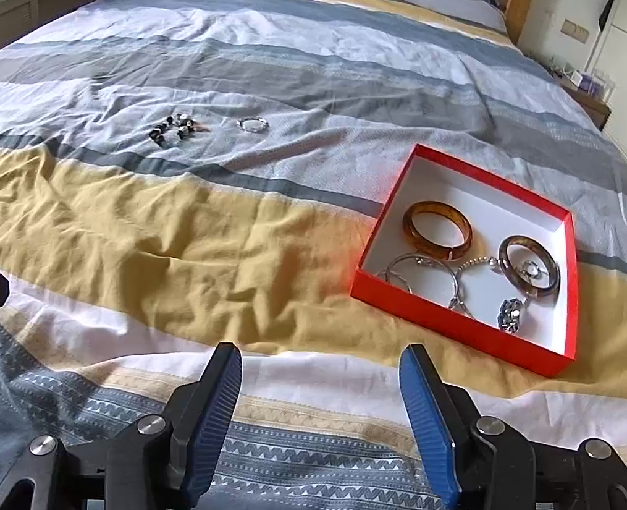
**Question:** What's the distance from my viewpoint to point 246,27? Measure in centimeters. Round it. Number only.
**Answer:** 79

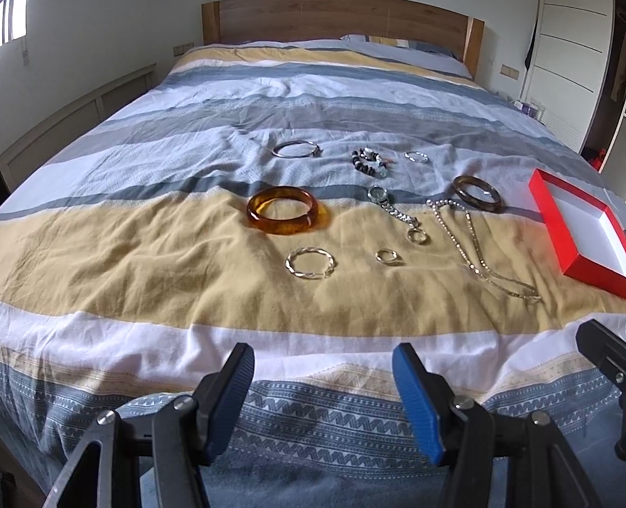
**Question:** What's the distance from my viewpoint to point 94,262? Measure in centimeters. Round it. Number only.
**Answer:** 24

